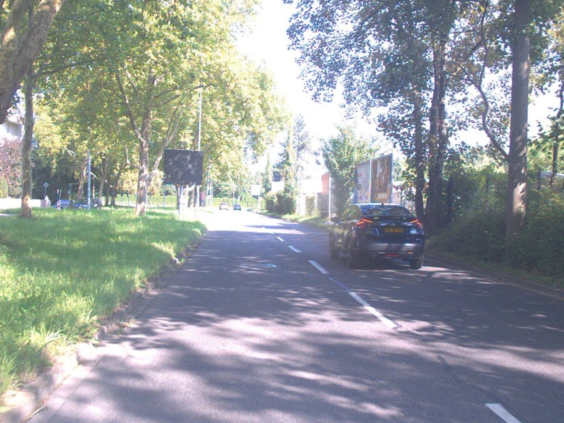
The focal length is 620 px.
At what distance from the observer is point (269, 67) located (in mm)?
34204

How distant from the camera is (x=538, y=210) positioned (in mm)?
13802

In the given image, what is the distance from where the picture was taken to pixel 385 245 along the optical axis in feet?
45.0

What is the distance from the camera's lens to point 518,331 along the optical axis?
7.53 metres

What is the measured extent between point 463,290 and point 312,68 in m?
13.4

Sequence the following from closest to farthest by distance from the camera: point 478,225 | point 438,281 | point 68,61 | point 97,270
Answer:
point 97,270
point 438,281
point 478,225
point 68,61

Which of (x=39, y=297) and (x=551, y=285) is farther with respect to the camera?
(x=551, y=285)

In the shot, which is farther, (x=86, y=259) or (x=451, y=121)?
(x=451, y=121)

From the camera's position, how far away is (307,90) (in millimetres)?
23582

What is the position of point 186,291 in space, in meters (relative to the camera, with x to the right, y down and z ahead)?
(-1.63, 1.30, 10.51)

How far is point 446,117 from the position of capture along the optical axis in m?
19.9

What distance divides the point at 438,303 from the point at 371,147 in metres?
26.1

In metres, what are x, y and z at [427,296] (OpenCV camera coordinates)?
(2.40, 1.33, 10.29)

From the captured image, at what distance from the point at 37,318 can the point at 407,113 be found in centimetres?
1771

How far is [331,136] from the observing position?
3816 cm

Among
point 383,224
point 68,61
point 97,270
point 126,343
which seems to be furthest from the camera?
point 68,61

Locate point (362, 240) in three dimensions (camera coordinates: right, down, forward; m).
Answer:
(1.82, 0.63, 13.98)

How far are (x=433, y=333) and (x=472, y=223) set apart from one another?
33.4 ft

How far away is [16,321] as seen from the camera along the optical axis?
5961 mm

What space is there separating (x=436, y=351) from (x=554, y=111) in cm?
890

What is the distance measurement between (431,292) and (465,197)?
348 inches

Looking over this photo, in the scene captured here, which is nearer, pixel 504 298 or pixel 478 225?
pixel 504 298

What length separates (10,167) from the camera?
255 feet
